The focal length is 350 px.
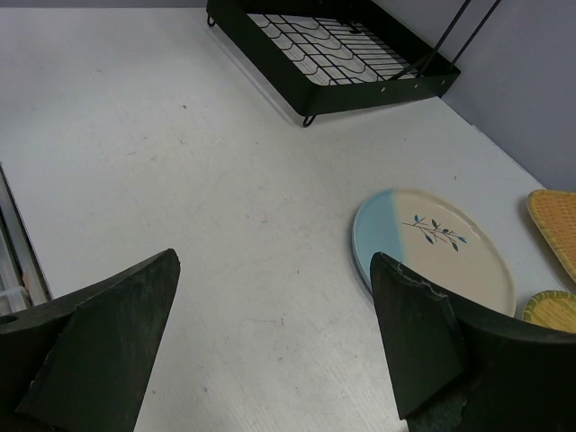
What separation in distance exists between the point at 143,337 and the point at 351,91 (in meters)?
0.475

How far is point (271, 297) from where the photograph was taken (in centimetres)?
33.2

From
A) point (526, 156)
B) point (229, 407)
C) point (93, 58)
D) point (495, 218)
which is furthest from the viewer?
point (526, 156)

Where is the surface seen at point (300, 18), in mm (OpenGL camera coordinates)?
(24, 403, -696)

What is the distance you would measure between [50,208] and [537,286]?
563 millimetres

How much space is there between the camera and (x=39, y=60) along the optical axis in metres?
0.434

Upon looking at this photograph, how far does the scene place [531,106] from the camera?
60.9 cm

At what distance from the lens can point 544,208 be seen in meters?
0.528

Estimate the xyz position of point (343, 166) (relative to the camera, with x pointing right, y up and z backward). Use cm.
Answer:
(7.5, 7.4, -47.8)

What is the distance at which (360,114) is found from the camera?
0.570 meters

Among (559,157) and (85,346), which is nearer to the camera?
(85,346)

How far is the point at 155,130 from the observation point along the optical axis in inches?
16.46

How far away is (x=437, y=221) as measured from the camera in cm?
45.5

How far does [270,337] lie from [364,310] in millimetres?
103

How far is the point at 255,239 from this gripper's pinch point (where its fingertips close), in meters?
0.219

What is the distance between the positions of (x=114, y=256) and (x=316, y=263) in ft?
0.635

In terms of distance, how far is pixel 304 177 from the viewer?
44.3 centimetres

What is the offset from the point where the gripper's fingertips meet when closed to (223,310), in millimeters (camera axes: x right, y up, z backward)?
(-51, -63, -162)

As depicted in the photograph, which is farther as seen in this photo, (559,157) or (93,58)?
(559,157)

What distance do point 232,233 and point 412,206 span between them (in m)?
0.241

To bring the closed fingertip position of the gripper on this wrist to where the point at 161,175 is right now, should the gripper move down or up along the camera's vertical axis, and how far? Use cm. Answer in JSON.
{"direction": "up", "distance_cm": 6.7}

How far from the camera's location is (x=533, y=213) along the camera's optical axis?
1.655ft

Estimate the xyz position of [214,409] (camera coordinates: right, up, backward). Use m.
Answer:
(-0.056, -0.142, -0.264)

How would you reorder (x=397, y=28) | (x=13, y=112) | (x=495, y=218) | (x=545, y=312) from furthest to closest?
(x=397, y=28) → (x=495, y=218) → (x=545, y=312) → (x=13, y=112)

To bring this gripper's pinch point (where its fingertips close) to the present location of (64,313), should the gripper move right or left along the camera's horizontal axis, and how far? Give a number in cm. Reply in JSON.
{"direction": "left", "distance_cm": 4.5}

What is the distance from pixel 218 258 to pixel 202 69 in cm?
32.1

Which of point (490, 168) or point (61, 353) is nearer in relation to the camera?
point (61, 353)
